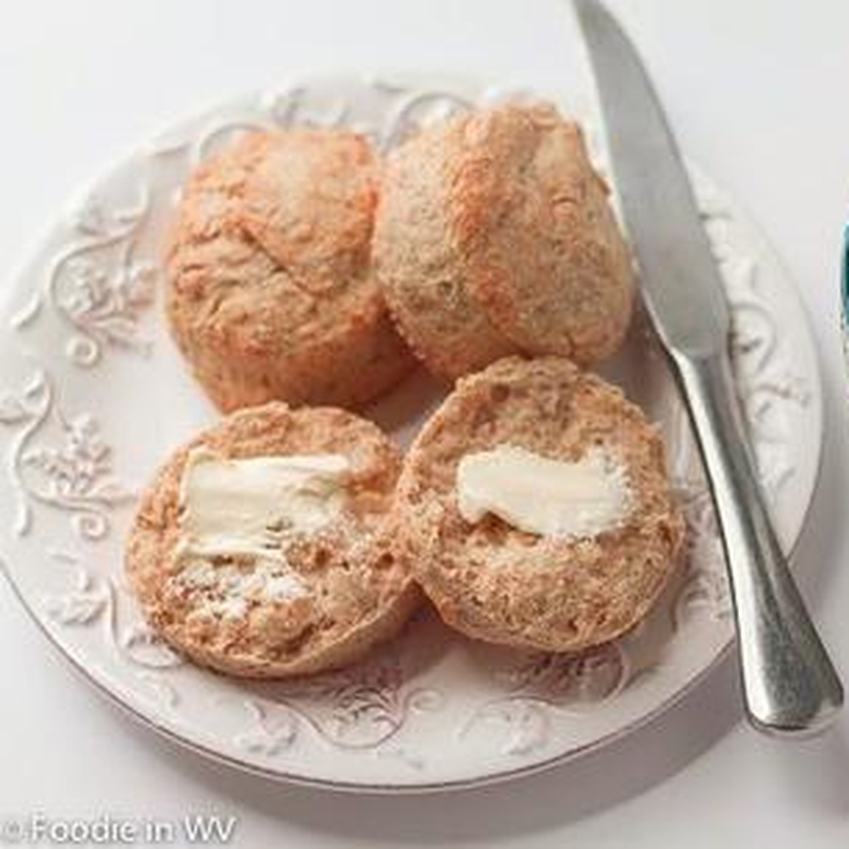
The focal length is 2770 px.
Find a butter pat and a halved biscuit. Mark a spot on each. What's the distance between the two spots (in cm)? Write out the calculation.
Butter pat: pixel (251, 522), depth ~ 57.3 cm
Halved biscuit: pixel (525, 561), depth ~ 56.5 cm
Offset across the image ~ 5.8 cm
Depth offset = 57.3 - 56.5 = 0.8 cm
Total distance = sqrt(offset across the image**2 + depth offset**2) = sqrt(5.8**2 + 0.8**2) = 5.9 cm
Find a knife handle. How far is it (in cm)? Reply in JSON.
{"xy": [758, 567], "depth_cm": 57.1}
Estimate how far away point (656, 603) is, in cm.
58.3
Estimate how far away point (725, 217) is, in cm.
62.9
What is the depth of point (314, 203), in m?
0.602
